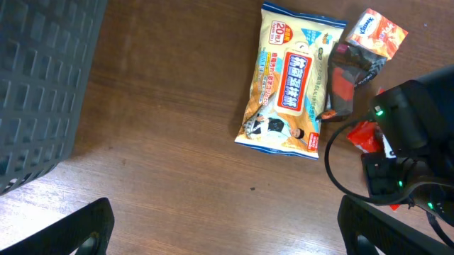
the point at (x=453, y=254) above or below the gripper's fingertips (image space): below
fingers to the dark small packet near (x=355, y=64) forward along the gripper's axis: 296 mm
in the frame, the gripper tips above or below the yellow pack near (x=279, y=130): below
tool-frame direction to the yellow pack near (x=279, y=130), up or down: down
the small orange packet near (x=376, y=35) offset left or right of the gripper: 233 mm right
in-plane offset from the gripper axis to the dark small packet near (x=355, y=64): 201 mm right / 4 mm up
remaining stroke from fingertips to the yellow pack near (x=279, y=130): 241 mm
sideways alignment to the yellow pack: 79 mm right
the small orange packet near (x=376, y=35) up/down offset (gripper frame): 46 mm up
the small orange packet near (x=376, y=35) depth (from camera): 358 mm
